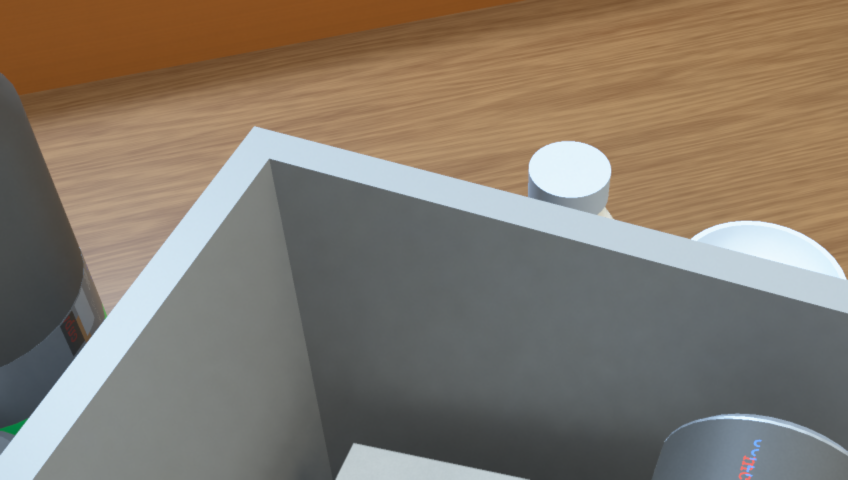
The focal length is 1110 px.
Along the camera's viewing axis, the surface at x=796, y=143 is 685 millimeters out.
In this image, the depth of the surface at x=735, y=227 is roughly 614 millimeters.
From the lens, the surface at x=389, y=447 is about 477 millimeters away.
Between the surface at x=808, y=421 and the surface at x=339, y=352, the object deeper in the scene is the surface at x=339, y=352.
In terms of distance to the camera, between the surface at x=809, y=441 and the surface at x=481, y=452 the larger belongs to the surface at x=481, y=452.
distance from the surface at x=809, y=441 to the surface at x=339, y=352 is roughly 192 millimeters
